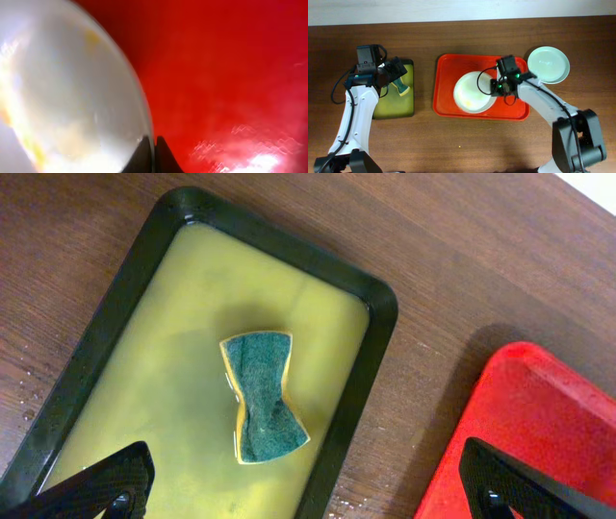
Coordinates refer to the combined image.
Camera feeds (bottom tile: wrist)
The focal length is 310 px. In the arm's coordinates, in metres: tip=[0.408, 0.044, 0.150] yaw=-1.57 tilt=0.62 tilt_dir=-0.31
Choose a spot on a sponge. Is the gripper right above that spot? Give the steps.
Sponge: at (262, 396)
Spot straight below the gripper: (268, 417)
Error right in the picture ≈ -0.005 m
Error up in the picture ≈ 0.014 m
Picture right, in the arm's axes = (cos(yaw), sin(yaw)) = (cos(-1.57), sin(-1.57)) = (0.001, -1.000)
Picture up, in the arm's axes = (-sin(yaw), cos(yaw)) = (1.000, 0.001)
Move = error right × picture right + error up × picture up = -0.005 × (0.001, -1.000) + 0.014 × (1.000, 0.001) = (0.014, 0.005) m
Target = tip + move = (0.408, 0.044) + (0.014, 0.005) = (0.422, 0.049) m
Distance to move = √(0.014² + 0.005²) = 0.015 m
Lined up (within 0.02 m)? 0.015 < 0.02, so yes
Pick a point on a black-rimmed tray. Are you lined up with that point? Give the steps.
Black-rimmed tray: at (376, 327)
Spot straight below the gripper: (268, 417)
Error right in the picture ≈ 0.087 m
Error up in the picture ≈ 0.071 m
Picture right, in the arm's axes = (cos(yaw), sin(yaw)) = (cos(-1.57), sin(-1.57)) = (0.001, -1.000)
Picture up, in the arm's axes = (-sin(yaw), cos(yaw)) = (1.000, 0.001)
Move = error right × picture right + error up × picture up = 0.087 × (0.001, -1.000) + 0.071 × (1.000, 0.001) = (0.071, -0.087) m
Target = tip + move = (0.408, 0.044) + (0.071, -0.087) = (0.479, -0.043) m
Distance to move = √(0.071² + (-0.087)²) = 0.112 m
Lined up (within 0.02 m)? 0.112 ≥ 0.02, so no
